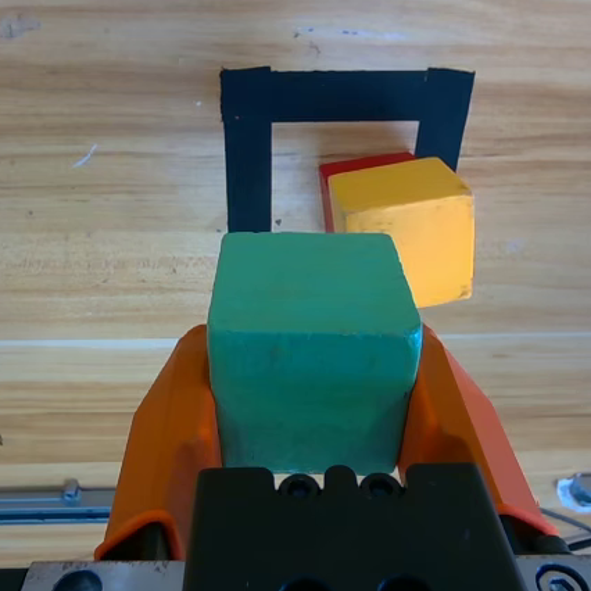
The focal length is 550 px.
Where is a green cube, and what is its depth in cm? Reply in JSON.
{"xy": [307, 348], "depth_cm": 10.7}
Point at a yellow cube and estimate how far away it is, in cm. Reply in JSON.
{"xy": [407, 228], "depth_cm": 16.9}
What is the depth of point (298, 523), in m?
0.07
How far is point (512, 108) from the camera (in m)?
0.23
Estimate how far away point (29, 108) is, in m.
0.22
